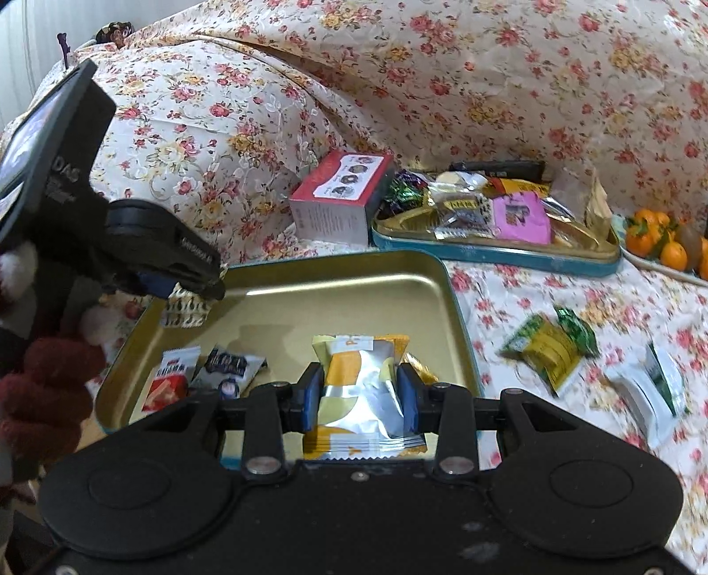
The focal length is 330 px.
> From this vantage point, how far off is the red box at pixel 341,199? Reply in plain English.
37 cm, roughly.
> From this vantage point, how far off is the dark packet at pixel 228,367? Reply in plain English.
24 cm, roughly.
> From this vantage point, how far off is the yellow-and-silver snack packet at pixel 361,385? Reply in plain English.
13 cm, roughly.
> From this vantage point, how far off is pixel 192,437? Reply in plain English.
6 cm, roughly.
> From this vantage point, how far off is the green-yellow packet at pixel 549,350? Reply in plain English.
22 cm, roughly.
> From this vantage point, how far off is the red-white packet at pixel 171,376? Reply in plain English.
25 cm, roughly.
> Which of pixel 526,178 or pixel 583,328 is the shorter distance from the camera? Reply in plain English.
Pixel 583,328 is closer.
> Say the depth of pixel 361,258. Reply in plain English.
I'd estimate 33 cm.
